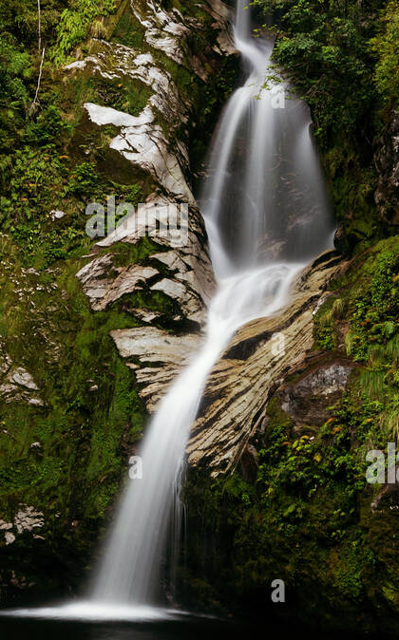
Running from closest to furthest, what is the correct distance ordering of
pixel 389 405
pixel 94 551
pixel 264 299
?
1. pixel 389 405
2. pixel 94 551
3. pixel 264 299

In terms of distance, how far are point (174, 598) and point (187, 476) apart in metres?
1.77

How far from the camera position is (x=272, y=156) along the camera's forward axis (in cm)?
1744

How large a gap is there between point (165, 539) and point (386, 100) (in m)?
7.84

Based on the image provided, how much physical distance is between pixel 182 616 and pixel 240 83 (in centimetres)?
1284

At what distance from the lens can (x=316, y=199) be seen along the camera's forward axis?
16.7 meters

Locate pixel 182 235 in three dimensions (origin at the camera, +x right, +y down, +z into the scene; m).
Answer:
(-0.33, -1.66, 15.21)

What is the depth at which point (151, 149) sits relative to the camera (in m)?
15.8

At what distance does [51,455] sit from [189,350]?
2994 millimetres

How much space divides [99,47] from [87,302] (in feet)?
20.1

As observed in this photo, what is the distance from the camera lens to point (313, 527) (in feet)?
34.5

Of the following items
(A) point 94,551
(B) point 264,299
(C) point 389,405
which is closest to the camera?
(C) point 389,405

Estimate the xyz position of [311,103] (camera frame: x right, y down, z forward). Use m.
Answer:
(2.03, -3.95, 14.16)

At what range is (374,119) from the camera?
13625 millimetres

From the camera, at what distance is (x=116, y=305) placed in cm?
1404

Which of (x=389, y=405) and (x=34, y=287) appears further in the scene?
(x=34, y=287)

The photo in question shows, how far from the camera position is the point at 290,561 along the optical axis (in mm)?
10668

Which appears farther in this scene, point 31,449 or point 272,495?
point 31,449

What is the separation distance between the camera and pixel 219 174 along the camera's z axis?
690 inches

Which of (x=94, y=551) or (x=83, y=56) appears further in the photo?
(x=83, y=56)

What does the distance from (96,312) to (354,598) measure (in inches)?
254

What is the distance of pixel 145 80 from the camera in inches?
651

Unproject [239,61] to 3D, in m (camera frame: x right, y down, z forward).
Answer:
(1.02, -6.56, 19.44)
